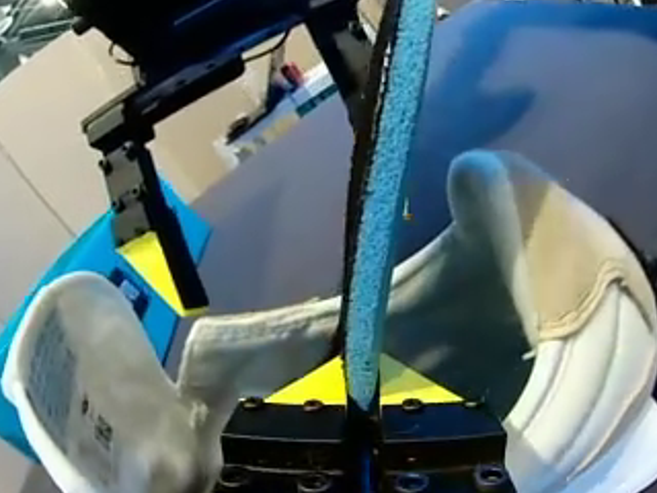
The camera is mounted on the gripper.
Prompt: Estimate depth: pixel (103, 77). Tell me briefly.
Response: Maybe 2325 mm.

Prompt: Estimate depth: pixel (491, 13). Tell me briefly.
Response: Maybe 642 mm.

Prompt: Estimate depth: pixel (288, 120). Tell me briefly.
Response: Maybe 1755 mm.

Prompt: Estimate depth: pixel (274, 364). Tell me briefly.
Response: Maybe 149 mm.

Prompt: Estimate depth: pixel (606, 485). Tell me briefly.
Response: Maybe 103 mm.

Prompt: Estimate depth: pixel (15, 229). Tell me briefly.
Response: Maybe 1870 mm.

